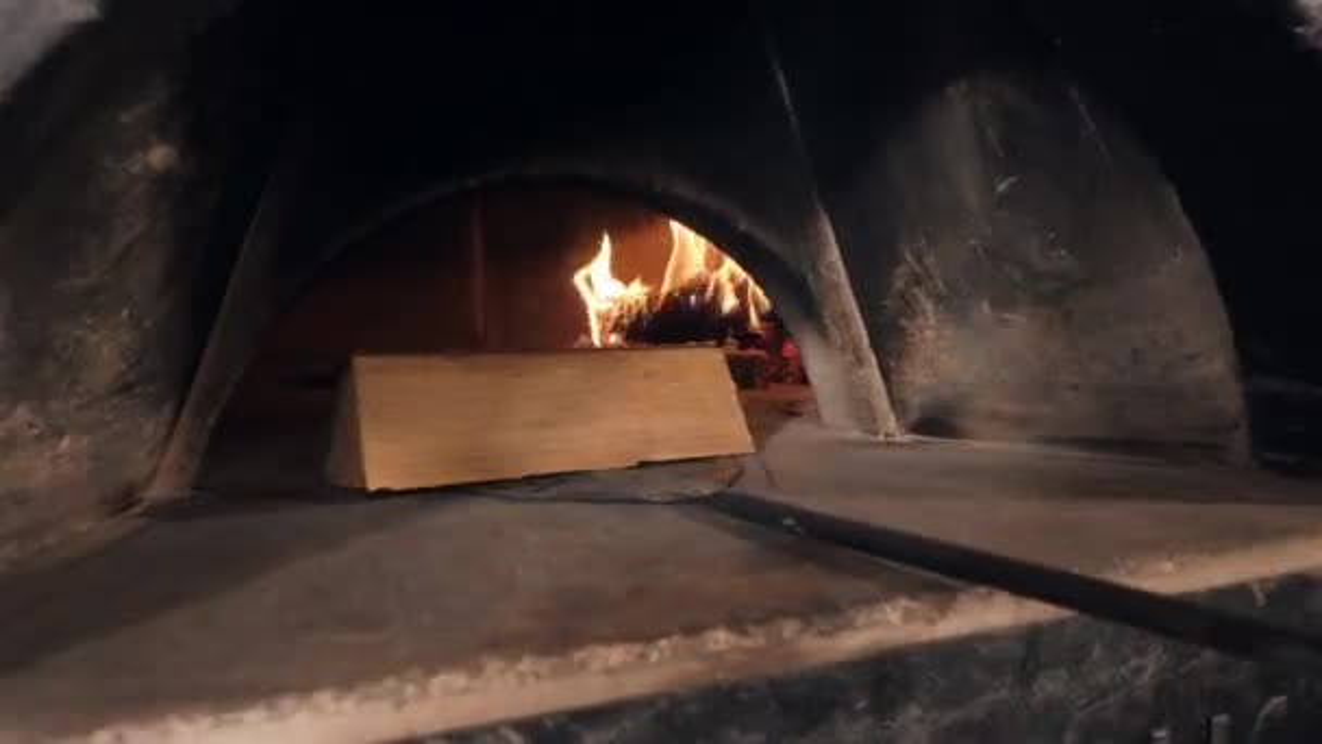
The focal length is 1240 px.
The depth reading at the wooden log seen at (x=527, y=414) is 961 mm.
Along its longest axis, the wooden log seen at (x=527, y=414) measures 310 mm.
